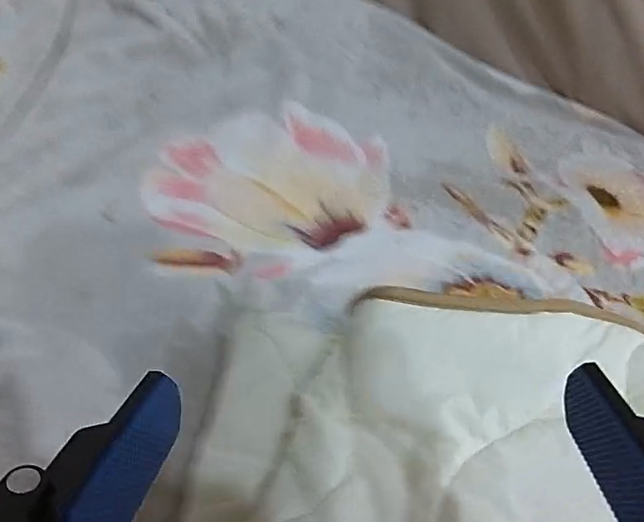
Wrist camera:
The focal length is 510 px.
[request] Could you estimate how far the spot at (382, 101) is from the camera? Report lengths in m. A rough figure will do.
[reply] 0.46 metres
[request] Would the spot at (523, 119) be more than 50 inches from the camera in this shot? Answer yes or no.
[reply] no
